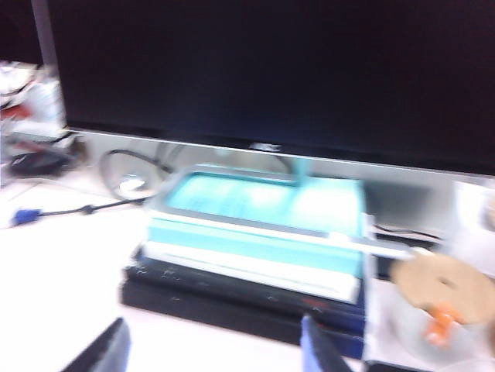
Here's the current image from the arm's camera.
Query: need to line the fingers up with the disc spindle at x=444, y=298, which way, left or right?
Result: right
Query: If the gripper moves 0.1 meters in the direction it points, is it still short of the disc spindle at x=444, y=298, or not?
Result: yes
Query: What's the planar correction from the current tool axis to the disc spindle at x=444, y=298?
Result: right 0.196 meters, then down 0.198 meters
